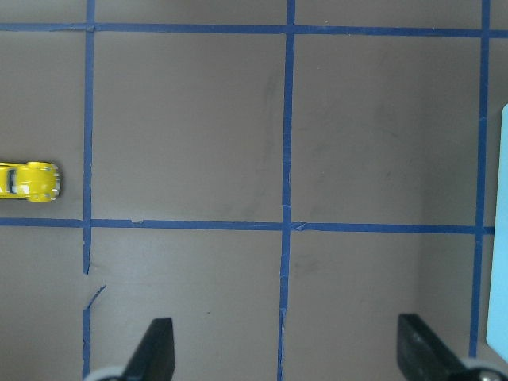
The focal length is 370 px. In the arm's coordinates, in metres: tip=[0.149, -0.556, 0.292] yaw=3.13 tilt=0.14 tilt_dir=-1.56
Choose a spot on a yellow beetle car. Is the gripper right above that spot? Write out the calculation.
Yellow beetle car: at (32, 182)
Going straight down, the gripper lands at: (267, 244)
Offset right in the picture ≈ -0.273 m
Offset up in the picture ≈ 0.080 m
Picture right, in the arm's axes = (cos(yaw), sin(yaw)) = (cos(3.13), sin(3.13)) = (-1.000, 0.012)
Picture up, in the arm's axes = (-sin(yaw), cos(yaw)) = (-0.012, -1.000)
Move = offset right × picture right + offset up × picture up = -0.273 × (-1.000, 0.012) + 0.080 × (-0.012, -1.000) = (0.272, -0.083) m
New position = tip + move = (0.149, -0.556) + (0.272, -0.083) = (0.421, -0.639) m
Distance to move = √(0.272² + (-0.083)²) = 0.284 m
Lined up (within 0.02 m)? 0.284 ≥ 0.02, so no
